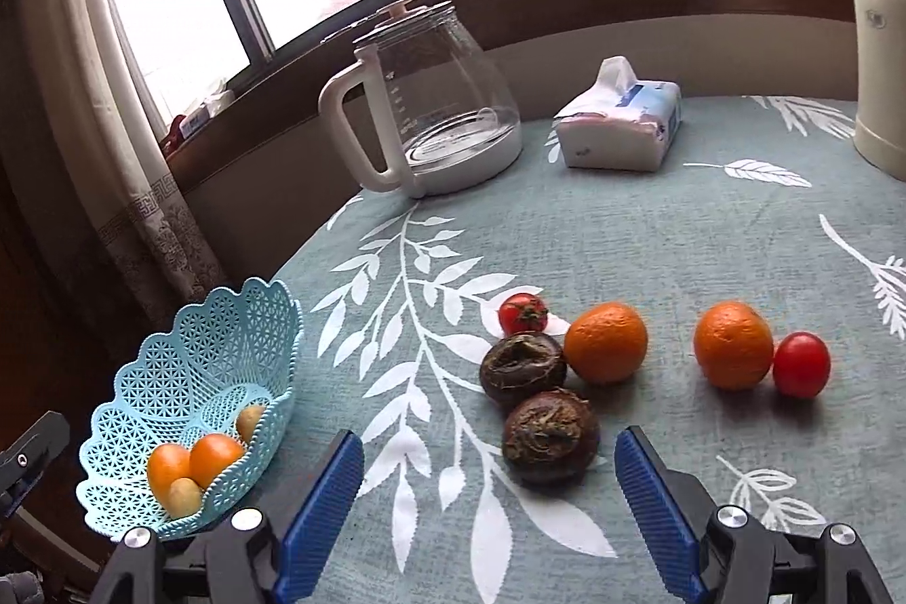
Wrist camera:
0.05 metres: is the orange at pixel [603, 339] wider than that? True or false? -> false
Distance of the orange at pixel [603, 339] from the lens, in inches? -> The camera is 6.8 inches from the orange at pixel [603, 339].
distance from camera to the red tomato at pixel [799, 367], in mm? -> Looks like 137 millimetres.
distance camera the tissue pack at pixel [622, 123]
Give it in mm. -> Roughly 303 millimetres.
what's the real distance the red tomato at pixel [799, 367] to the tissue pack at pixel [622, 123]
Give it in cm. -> Estimated: 24.8 centimetres.
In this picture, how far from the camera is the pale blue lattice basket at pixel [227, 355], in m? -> Its depth is about 0.289 metres.
